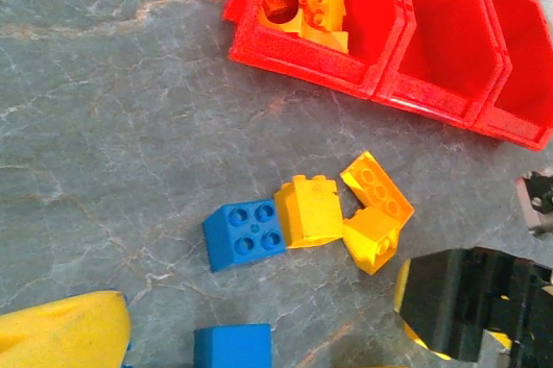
[request] If the yellow block at pixel (364, 175) were nudged slightly rightward in the image, would it get farther sideways from the blue brick at pixel (233, 354)?
[reply] yes
[request] If the two were slid sideways, each keeping its distance from the camera, until they overlapped in the picture, which of the blue brick at pixel (233, 354) or the yellow block at pixel (364, 175) would be on top?
[reply] the blue brick
[request] If the yellow block at pixel (364, 175) should be pushed toward the blue brick at pixel (233, 354), do the fingers go on its left or right side in the camera image?
[reply] right
[request] Picture a shutter sliding down over the image from the top. Which gets covered first: the blue brick at pixel (233, 354) or the yellow block at pixel (364, 175)?
[reply] the yellow block
